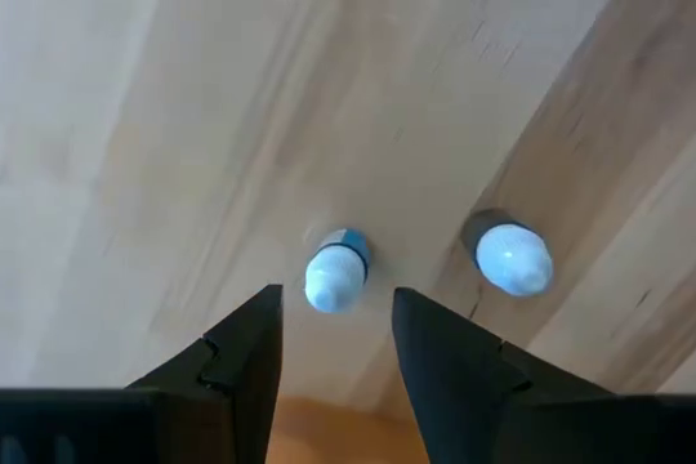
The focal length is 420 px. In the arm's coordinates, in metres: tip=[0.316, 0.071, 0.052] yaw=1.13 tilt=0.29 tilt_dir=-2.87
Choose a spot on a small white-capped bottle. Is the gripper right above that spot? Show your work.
Small white-capped bottle: at (339, 264)
Spot straight below the gripper: (350, 295)
Gap right in the image ≈ -0.004 m
Gap up in the image ≈ 0.008 m
Image right, in the arm's axes = (cos(yaw), sin(yaw)) = (cos(1.13), sin(1.13)) = (0.427, 0.904)
Image up, in the arm's axes = (-sin(yaw), cos(yaw)) = (-0.904, 0.427)
Move = gap right × image right + gap up × image up = -0.004 × (0.427, 0.904) + 0.008 × (-0.904, 0.427) = (-0.009, 0.000) m
Target = tip + move = (0.316, 0.071) + (-0.009, 0.000) = (0.307, 0.071) m
Distance to move = √((-0.009)² + 0.000²) = 0.009 m
Lined up (within 0.02 m)? 0.009 < 0.02, so yes
